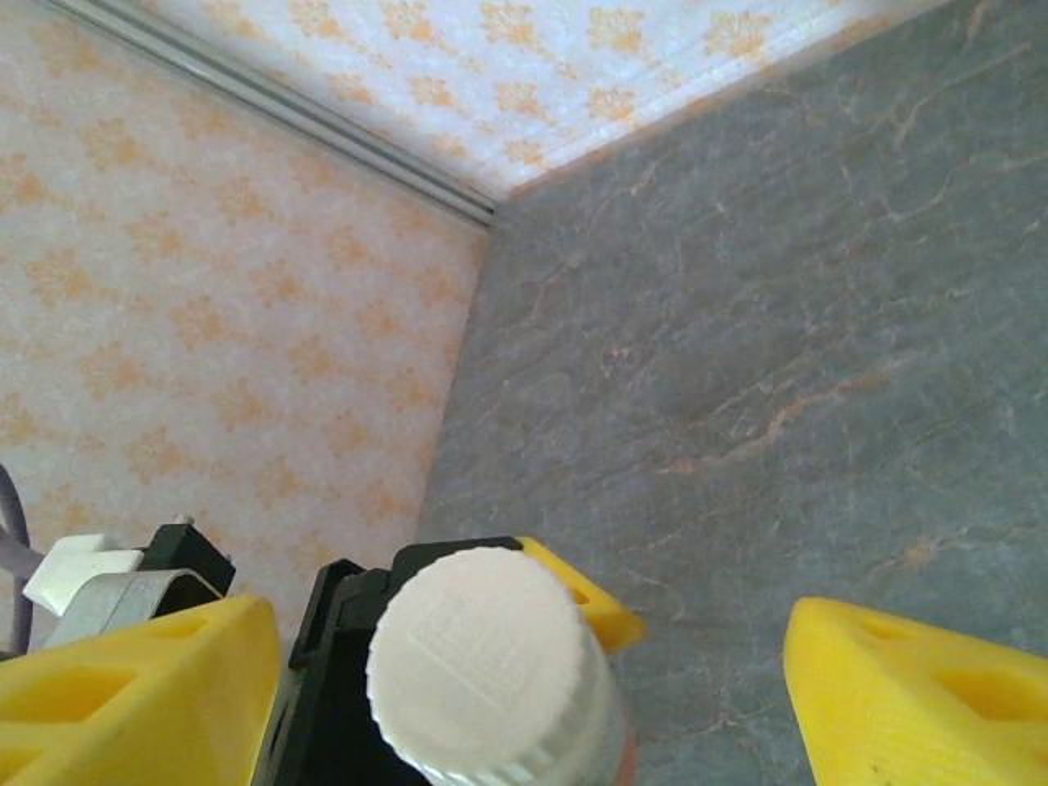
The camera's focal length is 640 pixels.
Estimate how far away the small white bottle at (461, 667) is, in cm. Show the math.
Physical span ≈ 4.4 cm
Edge pixels: (367, 667), (608, 667)
Span in pixels = 608 − 367 = 241 px
Depth = focal length × physical span / span in pixels = 640 × 4.4 / 241 = 11.7 cm
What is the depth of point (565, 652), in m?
0.111
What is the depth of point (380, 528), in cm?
78.2
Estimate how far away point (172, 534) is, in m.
0.153
